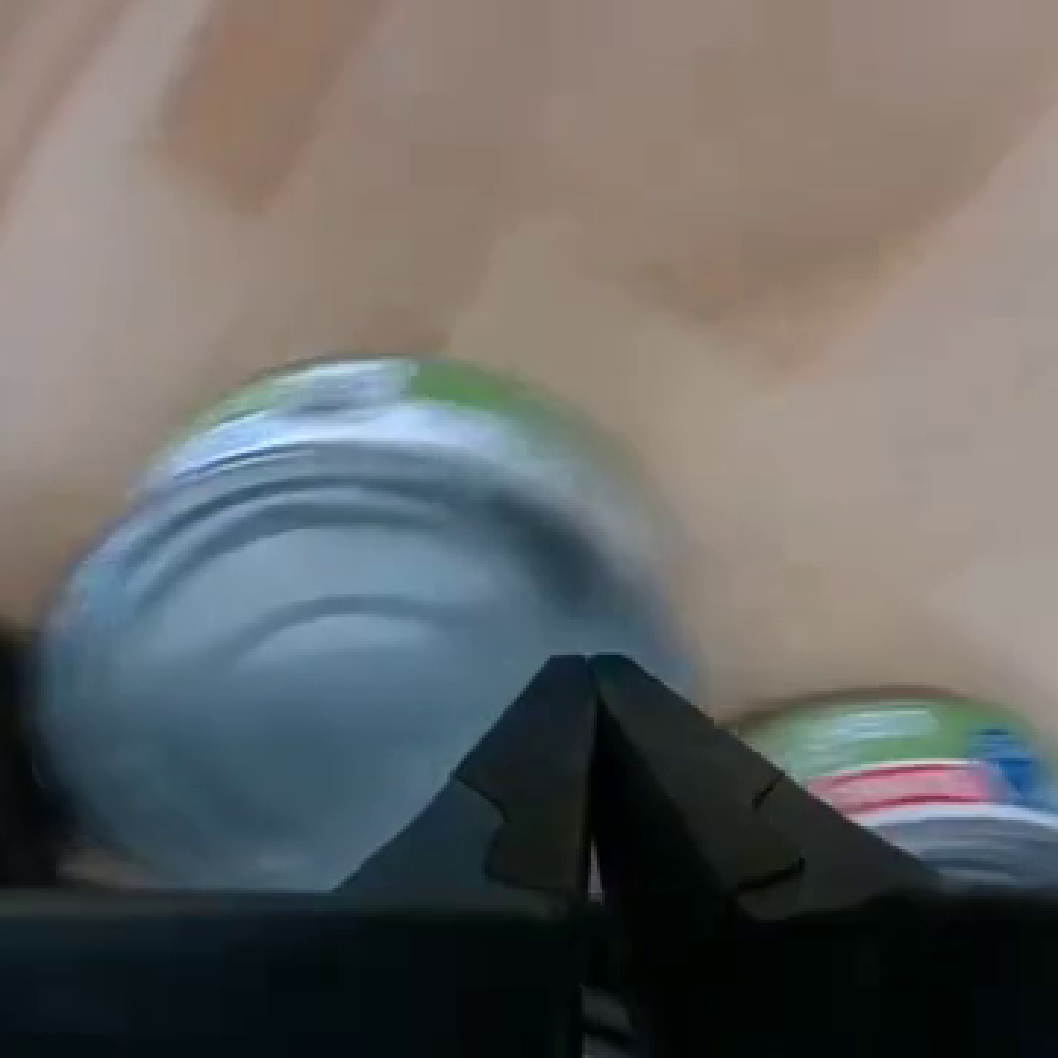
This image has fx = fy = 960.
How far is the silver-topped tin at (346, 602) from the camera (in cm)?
14.8
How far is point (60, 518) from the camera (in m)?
0.150
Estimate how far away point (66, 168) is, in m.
0.121
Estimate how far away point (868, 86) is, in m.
0.115
